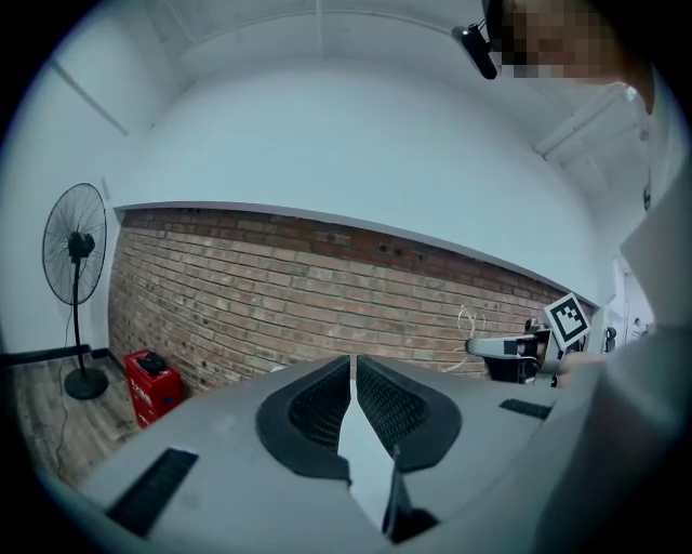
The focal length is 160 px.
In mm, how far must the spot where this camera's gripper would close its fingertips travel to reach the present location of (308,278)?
631

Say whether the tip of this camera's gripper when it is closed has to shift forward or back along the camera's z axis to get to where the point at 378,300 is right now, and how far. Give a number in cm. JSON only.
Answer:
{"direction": "forward", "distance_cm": 60.7}

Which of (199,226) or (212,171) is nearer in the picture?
(212,171)

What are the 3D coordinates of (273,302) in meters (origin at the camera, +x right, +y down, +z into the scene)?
(-0.339, 0.118, 0.691)

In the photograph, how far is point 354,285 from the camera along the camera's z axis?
72.0cm

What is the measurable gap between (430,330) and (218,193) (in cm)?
119.5

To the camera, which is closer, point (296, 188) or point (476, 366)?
point (296, 188)

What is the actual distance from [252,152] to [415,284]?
3.378ft

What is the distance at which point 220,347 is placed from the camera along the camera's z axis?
649 mm

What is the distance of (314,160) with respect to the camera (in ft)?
2.056

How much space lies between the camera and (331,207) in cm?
60.8

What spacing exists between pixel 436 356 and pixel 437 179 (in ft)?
2.808

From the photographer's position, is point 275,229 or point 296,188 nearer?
point 296,188

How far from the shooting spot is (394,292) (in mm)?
725

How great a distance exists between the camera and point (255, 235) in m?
0.721

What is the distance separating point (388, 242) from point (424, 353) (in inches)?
21.94

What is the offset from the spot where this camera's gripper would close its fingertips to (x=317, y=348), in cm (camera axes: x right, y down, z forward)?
(-14.5, 26.8, 56.8)

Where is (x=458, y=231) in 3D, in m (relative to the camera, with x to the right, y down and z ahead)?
(0.488, -0.200, 0.628)

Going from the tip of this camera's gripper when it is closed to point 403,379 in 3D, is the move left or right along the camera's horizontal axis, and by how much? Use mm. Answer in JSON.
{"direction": "right", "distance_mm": 20}

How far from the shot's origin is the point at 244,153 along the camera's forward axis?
61.9 cm

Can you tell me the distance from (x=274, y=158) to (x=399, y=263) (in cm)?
76.8

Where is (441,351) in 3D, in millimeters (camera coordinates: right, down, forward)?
(461, 372, 703)

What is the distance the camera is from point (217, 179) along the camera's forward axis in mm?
600

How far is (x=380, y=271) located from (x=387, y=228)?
0.193 meters

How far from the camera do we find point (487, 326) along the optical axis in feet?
2.392
